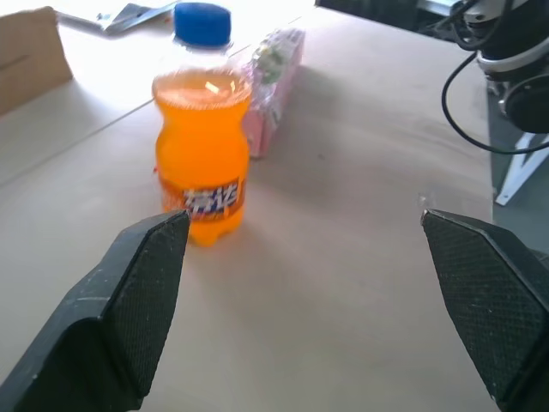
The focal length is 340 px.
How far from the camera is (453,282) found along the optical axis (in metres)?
0.084

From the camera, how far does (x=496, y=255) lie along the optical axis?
0.227ft

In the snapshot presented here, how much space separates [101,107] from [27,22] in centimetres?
9.6

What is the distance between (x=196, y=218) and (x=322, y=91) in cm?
31.2

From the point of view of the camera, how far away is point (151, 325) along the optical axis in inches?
2.81

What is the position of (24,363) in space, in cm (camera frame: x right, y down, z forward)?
(-3.9, 2.4, 5.2)

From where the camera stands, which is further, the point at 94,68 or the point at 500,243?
the point at 94,68

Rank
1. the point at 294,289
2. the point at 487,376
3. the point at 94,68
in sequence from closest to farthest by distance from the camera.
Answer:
the point at 487,376, the point at 294,289, the point at 94,68

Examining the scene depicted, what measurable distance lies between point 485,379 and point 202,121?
169 mm

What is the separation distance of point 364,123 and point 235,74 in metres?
0.268

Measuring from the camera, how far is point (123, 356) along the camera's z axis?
0.200ft

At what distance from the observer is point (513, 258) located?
0.067m

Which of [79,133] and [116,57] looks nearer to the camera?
[79,133]

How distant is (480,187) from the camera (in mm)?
362

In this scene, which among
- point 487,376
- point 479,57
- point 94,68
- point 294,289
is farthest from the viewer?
point 94,68

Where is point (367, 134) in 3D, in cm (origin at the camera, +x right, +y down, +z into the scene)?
(11.1, -8.9, 40.8)

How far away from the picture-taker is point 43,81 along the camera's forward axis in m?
0.358

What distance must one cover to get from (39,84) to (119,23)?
20.7cm

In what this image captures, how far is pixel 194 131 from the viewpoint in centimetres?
19.4

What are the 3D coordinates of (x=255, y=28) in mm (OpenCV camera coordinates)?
(-37, -328, 614)

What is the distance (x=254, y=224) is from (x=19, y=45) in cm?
28.5

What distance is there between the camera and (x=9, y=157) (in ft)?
0.958
